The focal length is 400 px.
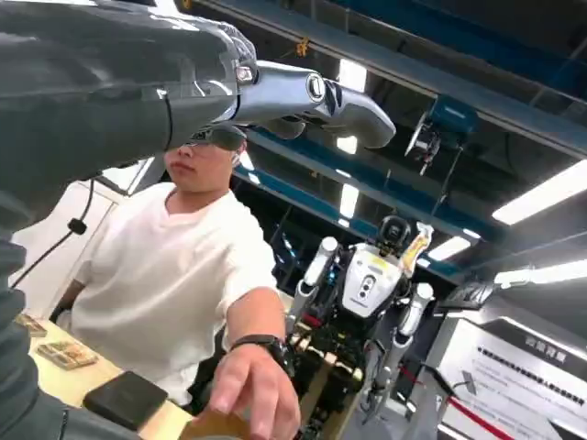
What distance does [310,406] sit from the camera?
7.265 feet

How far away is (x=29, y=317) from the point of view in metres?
0.639

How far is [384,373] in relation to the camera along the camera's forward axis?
212.7 cm

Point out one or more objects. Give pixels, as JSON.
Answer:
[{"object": "wall sign", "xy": [532, 379]}]

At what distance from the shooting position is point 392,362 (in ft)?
6.978
